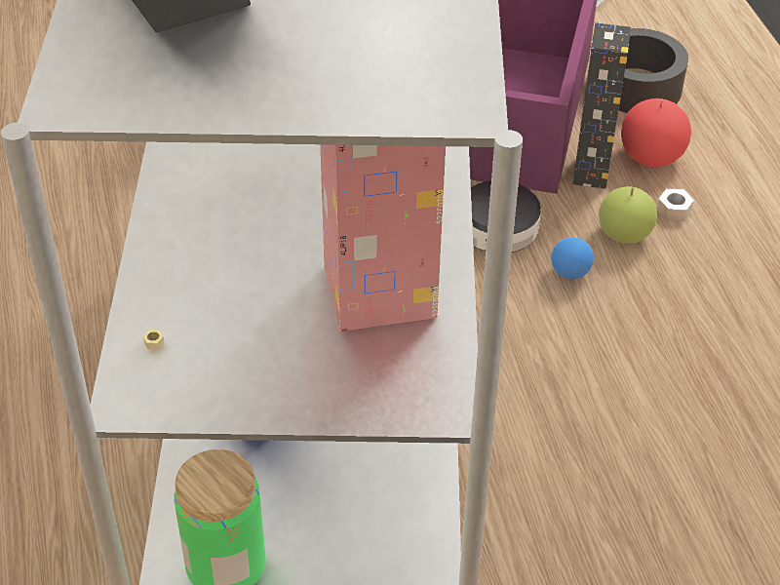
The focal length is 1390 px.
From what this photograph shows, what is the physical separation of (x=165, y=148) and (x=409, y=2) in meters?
0.37

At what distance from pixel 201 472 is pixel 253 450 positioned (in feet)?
0.55

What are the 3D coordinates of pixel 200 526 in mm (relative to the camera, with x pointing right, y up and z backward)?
(-147, -181, -1073)

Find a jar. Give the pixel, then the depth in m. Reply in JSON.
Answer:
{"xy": [219, 519], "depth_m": 1.067}

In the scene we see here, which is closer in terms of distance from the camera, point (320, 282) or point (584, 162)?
point (320, 282)

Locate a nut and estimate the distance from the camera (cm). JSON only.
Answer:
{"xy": [675, 205], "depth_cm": 147.7}

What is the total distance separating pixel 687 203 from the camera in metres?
1.48

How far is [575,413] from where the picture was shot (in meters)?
1.29

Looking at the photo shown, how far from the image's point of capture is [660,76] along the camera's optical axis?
5.202 feet

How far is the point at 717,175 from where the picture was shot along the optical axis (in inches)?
60.53

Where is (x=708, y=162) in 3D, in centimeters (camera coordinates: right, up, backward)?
(35.6, 14.6, -155.4)

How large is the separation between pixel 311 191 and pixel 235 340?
170 millimetres

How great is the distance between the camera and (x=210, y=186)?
3.657 ft

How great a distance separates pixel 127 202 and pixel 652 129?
22.54 inches

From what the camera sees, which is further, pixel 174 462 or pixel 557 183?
pixel 557 183

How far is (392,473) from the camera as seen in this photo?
1236 mm

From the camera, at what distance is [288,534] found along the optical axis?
118.9 cm

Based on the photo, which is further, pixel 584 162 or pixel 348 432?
pixel 584 162

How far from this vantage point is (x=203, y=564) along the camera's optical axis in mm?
1109
